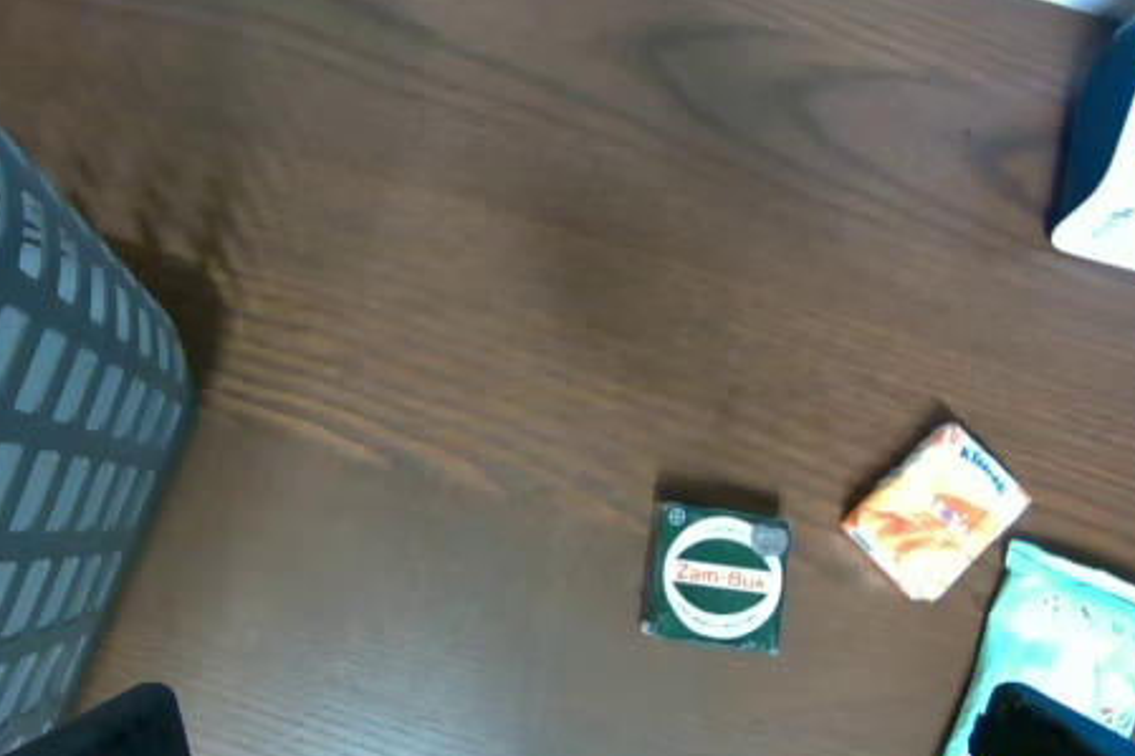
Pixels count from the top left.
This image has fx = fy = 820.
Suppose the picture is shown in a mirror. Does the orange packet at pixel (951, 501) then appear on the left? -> yes
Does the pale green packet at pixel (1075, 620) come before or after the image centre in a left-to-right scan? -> after
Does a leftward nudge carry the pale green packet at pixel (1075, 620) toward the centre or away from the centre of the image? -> toward the centre
